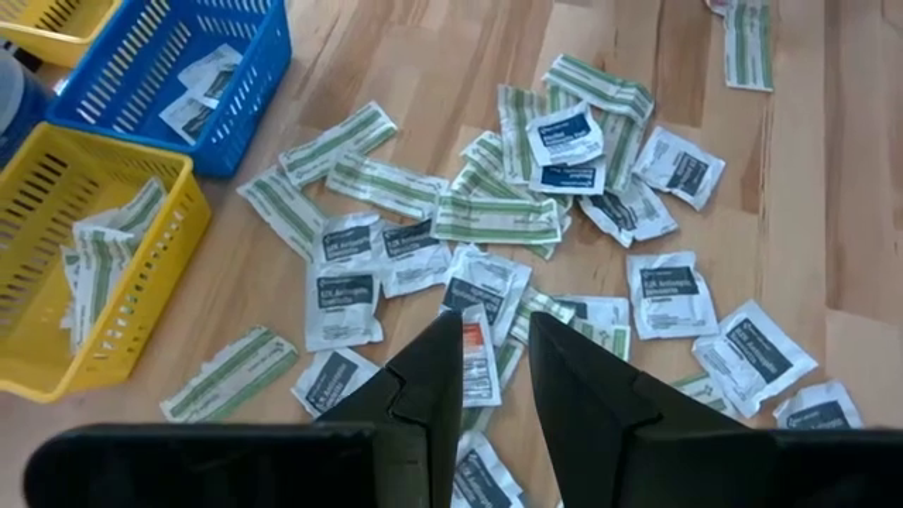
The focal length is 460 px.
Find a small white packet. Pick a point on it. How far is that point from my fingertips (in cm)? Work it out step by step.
Where the fingertips would meet: at (496, 337), depth ≈ 11.0 cm
Small white packet: at (669, 288), depth ≈ 29.5 cm
Ahead = object depth - fingertip depth = 29.5 - 11.0 = 18.5 cm
Right of the fingertips ≈ 12.9 cm
Down from the fingertips ≈ 0.1 cm
Distance = √(ahead² + right² + down²) = √(18.5² + 12.9² + 0.1²) = 22.6 cm
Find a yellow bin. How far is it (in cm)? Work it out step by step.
Pixel: (76, 174)
Edge pixels: (105, 137), (105, 384)
Size in the image = 384 - 137 = 247 px
Actual size ≈ 15.3 cm
Distance from the camera = focal length · actual size / size in the image = 460 · 15.3 / 247 = 28.5 cm
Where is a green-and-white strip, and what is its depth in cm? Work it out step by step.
Pixel: (256, 360)
Edge pixels: (212, 359), (243, 400)
Size in the image = √((243 - 212)² + (400 - 359)²) = 51 px
Actual size ≈ 3.3 cm
Distance from the camera = focal length · actual size / size in the image = 460 · 3.3 / 51 = 29.8 cm
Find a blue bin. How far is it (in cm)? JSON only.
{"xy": [161, 34], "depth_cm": 35.5}
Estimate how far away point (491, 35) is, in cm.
37.9
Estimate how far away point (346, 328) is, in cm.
29.2
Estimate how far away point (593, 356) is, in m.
0.079
